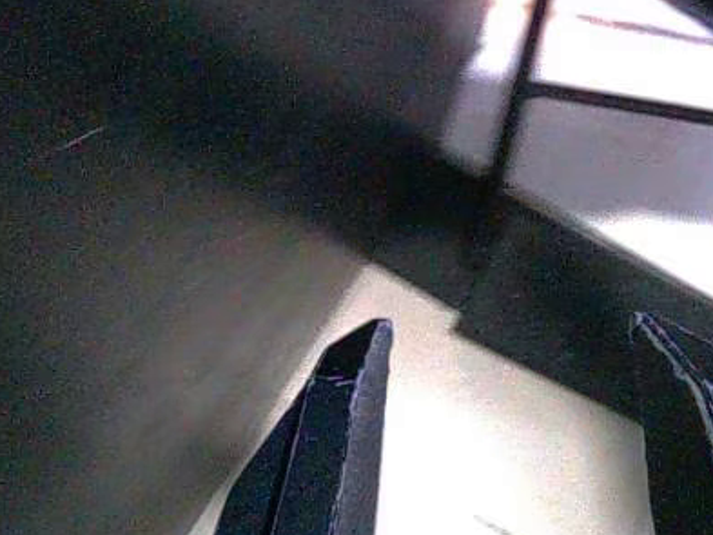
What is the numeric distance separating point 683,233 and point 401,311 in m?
0.313

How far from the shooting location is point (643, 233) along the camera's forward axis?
0.758 metres

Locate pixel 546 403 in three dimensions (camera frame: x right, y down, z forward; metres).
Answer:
(0.193, 0.137, 0.731)

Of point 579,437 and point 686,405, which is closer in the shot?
point 686,405

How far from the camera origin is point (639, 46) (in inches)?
31.95

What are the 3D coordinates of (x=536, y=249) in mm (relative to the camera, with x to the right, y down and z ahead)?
(191, -19, 766)

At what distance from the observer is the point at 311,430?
84 mm

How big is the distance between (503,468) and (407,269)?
21.9cm

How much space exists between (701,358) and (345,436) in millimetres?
44

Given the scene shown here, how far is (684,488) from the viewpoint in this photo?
0.273ft

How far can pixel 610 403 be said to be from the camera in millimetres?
717

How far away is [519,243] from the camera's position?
768 mm

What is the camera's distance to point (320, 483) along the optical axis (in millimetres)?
78

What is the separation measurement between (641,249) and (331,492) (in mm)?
742

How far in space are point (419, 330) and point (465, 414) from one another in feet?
0.314

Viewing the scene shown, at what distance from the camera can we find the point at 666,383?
0.089m

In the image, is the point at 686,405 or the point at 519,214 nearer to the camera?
the point at 686,405

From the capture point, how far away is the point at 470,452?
70.8 cm

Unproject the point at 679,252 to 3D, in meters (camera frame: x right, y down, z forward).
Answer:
(0.343, -0.015, 0.753)

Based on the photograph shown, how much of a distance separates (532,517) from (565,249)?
274mm
